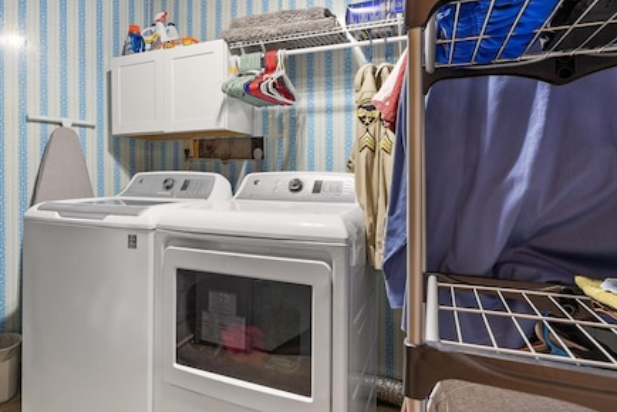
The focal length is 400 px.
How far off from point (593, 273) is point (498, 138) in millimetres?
319

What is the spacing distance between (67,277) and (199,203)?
632mm

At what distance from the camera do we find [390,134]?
1.54 meters

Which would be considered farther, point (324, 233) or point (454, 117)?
point (324, 233)

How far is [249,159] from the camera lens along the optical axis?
245cm

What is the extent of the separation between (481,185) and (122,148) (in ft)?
8.00

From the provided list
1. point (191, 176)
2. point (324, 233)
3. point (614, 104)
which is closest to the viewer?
point (614, 104)

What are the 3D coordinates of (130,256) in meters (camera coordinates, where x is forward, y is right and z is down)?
(1.48, -0.69, 0.19)

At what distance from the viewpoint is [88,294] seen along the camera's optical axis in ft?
5.05

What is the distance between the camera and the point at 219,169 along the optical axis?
2.56 m

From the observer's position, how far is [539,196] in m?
0.82

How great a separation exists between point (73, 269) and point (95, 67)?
151 centimetres

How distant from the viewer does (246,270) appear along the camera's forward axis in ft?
4.42

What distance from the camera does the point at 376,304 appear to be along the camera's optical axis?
203 centimetres

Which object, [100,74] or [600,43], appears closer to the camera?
[600,43]

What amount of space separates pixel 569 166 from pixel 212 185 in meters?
1.60

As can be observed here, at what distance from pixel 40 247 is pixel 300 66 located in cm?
165

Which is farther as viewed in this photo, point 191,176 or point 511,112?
point 191,176

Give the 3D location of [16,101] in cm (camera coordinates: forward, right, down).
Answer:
(202, -162, -58)

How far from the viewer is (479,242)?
0.86 m

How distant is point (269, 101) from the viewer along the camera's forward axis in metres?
2.15

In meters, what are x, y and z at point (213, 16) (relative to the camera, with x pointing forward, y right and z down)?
(2.54, -0.63, -1.24)

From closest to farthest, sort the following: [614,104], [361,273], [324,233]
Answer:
[614,104], [324,233], [361,273]
